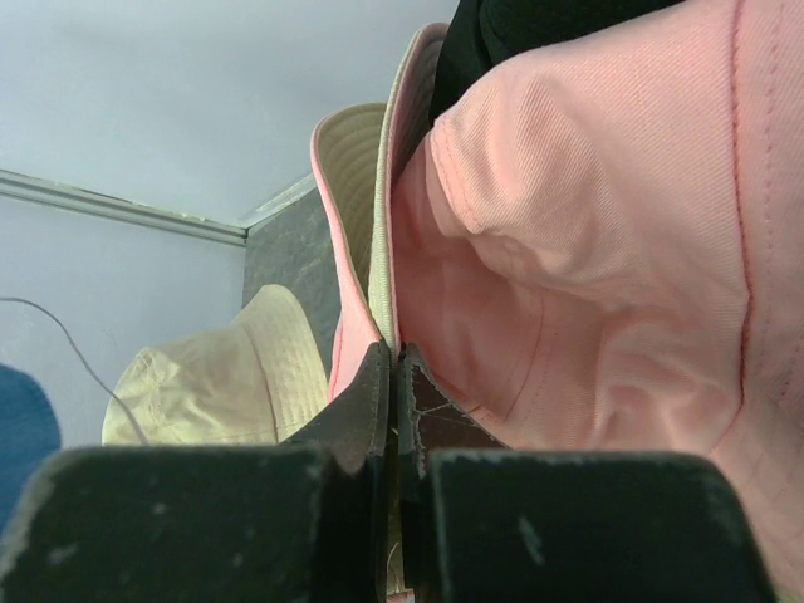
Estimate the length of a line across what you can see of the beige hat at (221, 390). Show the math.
Physical size ≈ 13.6 cm
Edge pixels: (143, 431), (315, 342)
Apparent size = √((315 - 143)² + (431 - 342)²) = 194 px
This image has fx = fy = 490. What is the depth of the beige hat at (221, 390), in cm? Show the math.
Distance = focal length · physical size / apparent size = 490 · 13.6 / 194 = 34.4 cm
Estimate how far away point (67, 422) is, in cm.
75.7
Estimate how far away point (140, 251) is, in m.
0.865
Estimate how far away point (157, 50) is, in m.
0.465
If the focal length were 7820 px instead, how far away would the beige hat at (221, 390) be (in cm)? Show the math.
Distance = focal length · physical size / apparent size = 7820 · 13.6 / 194 = 548.2 cm
